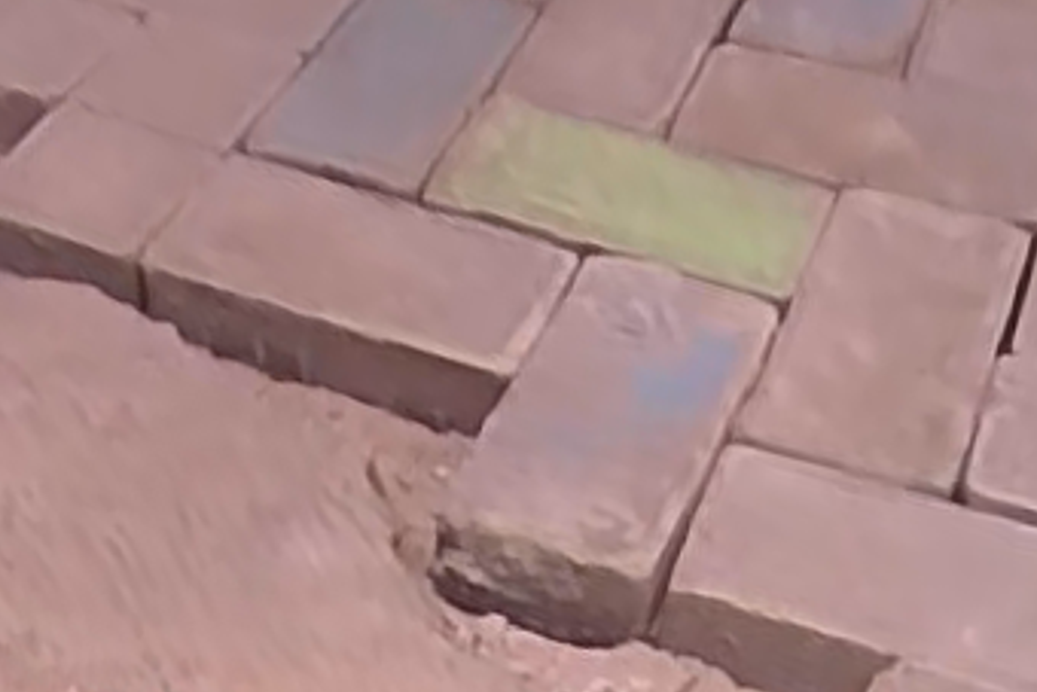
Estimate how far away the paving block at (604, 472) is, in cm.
87.4
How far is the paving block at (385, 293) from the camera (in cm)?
94.6
